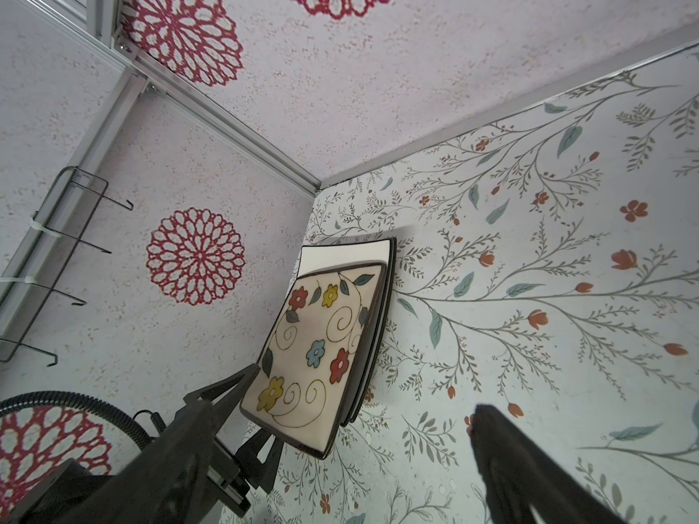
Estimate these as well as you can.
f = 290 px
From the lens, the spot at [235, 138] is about 0.580 meters away.
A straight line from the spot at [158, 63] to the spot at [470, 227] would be 0.555 meters long.
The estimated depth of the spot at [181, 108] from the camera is 0.526 meters.
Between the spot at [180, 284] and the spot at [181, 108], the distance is 0.302 meters.
